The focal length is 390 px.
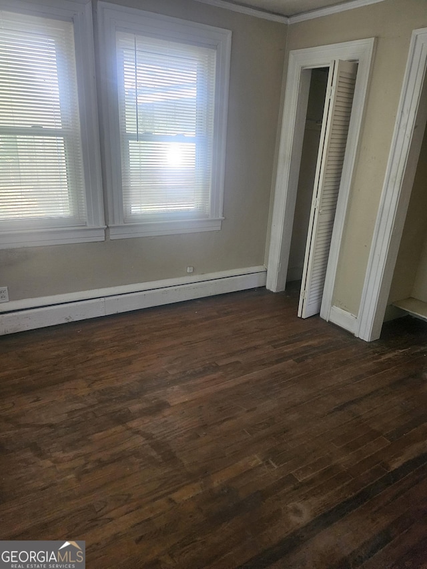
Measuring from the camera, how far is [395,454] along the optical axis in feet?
7.02

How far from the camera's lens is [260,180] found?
403 centimetres

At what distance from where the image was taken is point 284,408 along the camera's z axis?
246cm

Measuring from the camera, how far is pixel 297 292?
4332mm

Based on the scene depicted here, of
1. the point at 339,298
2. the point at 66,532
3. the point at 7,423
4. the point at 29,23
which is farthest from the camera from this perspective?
the point at 339,298

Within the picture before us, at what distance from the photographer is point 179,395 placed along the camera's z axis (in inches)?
99.8

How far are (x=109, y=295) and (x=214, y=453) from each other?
1.87 metres

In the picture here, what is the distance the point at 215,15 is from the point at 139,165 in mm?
1407

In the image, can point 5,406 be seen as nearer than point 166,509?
No

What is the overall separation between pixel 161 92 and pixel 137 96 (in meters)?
0.22

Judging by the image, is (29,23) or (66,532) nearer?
(66,532)

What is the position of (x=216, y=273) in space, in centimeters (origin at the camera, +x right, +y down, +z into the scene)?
(3, -12, 409)

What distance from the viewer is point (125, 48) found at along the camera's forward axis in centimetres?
301

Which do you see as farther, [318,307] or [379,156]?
[318,307]

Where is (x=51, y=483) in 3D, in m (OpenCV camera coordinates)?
(-0.78, 0.95, 1.87)

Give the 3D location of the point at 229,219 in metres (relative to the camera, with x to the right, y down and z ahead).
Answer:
(0.16, -0.67, 3.98)

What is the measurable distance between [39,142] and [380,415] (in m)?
3.03

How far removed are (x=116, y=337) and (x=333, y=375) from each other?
1.73m

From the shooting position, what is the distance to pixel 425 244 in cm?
358

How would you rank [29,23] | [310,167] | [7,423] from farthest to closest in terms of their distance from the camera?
[310,167] > [29,23] > [7,423]

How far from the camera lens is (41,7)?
2.65 meters

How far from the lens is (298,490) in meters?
1.90

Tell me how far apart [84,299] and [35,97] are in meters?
1.59
